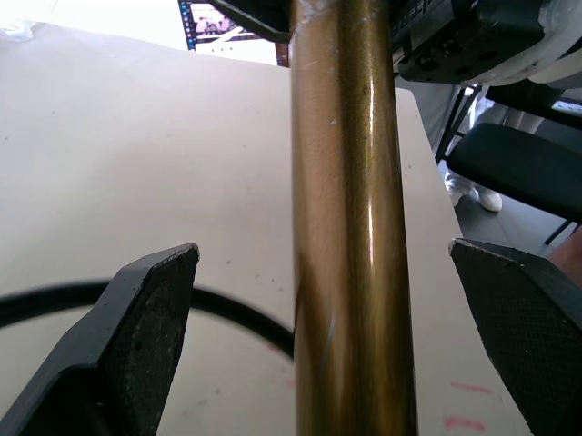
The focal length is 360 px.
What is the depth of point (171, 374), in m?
0.080
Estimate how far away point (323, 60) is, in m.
0.090
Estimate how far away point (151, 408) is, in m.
0.069
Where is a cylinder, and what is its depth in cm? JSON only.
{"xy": [350, 227], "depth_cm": 8.2}
